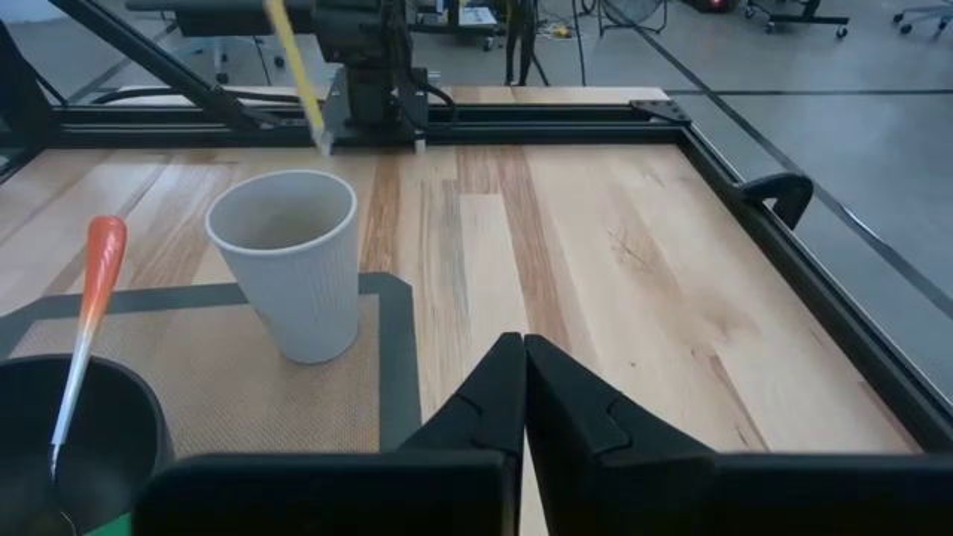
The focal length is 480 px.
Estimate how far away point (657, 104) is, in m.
0.604
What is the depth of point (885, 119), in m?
2.587
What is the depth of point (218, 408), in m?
0.293
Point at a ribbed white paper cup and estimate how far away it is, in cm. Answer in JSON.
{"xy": [288, 264], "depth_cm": 24.9}
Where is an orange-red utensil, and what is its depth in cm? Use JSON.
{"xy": [84, 335], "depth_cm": 22.8}
